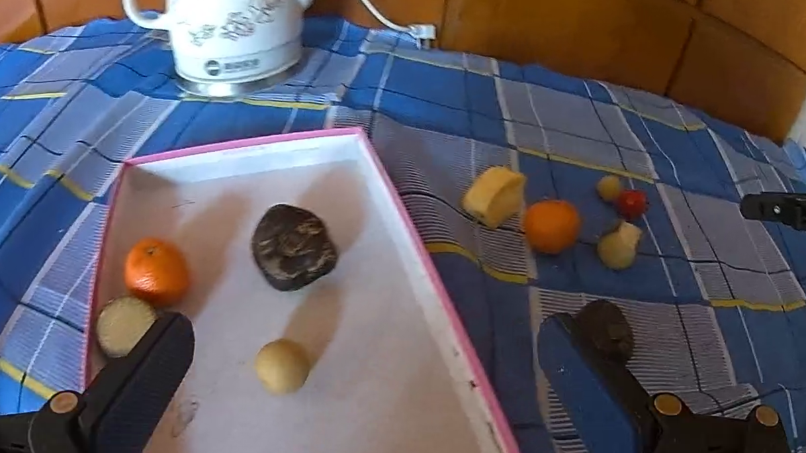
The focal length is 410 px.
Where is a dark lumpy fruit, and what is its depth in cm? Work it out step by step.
Pixel: (295, 250)
Edge pixels: (270, 208), (311, 281)
Span in pixels = √((311 − 270)² + (281 − 208)²) = 84 px
Physical span ≈ 4.8 cm
Distance from the camera = focal length × physical span / span in pixels = 410 × 4.8 / 84 = 23.4 cm
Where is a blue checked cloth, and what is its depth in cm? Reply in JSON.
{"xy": [15, 144], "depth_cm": 30.2}
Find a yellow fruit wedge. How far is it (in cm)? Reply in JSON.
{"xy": [493, 198], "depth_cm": 28.5}
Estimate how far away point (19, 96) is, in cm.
41.0
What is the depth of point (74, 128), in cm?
34.2
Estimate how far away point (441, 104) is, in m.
0.409
